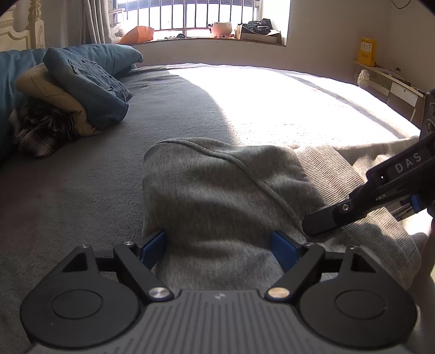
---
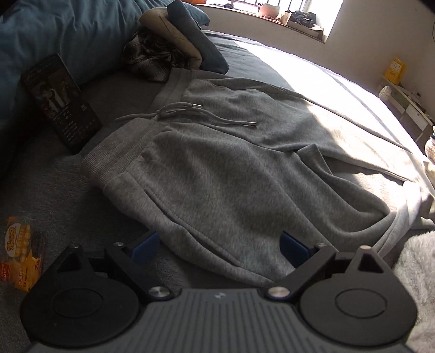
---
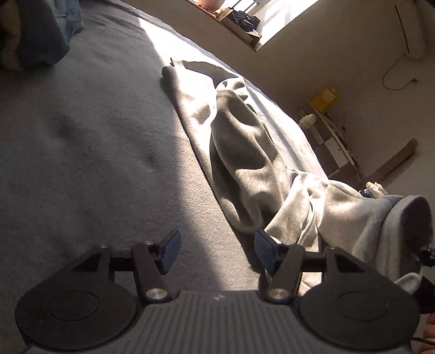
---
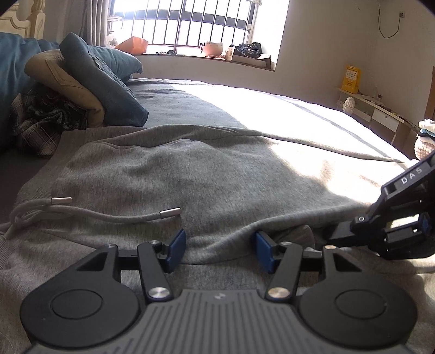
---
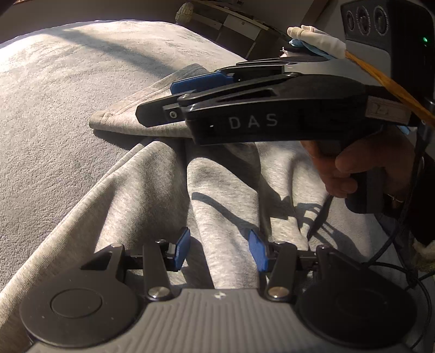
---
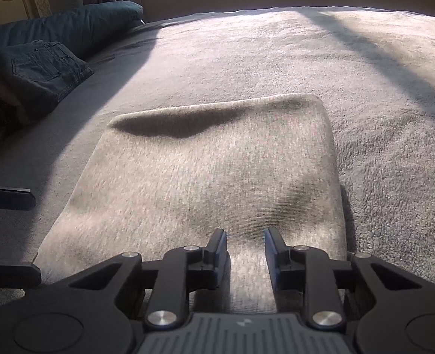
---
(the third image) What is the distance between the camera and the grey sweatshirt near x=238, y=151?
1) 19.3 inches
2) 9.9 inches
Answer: 2) 9.9 inches
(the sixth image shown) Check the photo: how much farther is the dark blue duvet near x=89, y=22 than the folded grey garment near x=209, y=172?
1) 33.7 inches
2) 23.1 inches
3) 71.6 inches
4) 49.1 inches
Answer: 2) 23.1 inches
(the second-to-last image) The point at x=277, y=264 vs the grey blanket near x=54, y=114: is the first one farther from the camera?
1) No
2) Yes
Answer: 1) No
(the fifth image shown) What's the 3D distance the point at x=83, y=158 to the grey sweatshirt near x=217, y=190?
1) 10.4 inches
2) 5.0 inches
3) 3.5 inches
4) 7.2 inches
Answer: 2) 5.0 inches
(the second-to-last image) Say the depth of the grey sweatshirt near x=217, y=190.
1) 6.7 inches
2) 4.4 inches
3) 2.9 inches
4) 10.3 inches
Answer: 1) 6.7 inches
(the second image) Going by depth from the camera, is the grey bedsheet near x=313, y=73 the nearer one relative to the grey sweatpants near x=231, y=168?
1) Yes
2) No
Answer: 2) No
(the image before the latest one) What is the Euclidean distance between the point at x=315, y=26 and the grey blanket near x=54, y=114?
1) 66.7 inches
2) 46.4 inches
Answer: 1) 66.7 inches
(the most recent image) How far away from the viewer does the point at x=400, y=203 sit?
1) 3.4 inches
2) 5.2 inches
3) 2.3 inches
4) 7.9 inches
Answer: 4) 7.9 inches
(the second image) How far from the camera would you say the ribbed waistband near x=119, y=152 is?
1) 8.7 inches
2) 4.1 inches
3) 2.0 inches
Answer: 1) 8.7 inches
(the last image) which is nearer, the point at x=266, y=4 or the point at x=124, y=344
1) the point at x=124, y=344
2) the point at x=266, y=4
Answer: 1) the point at x=124, y=344
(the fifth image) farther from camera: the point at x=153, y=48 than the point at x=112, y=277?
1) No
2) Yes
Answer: 2) Yes
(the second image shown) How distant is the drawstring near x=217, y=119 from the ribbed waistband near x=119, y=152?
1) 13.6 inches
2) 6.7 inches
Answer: 2) 6.7 inches
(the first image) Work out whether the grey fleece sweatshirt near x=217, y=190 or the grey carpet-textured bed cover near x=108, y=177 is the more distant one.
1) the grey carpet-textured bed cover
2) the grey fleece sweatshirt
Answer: 1) the grey carpet-textured bed cover
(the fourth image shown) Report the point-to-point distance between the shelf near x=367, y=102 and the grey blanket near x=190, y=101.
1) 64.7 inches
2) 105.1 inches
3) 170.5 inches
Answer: 1) 64.7 inches
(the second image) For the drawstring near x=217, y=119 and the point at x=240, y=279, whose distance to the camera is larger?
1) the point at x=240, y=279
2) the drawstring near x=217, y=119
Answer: 2) the drawstring near x=217, y=119
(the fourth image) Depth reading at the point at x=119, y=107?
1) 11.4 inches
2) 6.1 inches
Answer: 1) 11.4 inches
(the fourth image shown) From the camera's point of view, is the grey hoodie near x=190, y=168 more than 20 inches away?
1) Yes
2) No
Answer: 2) No
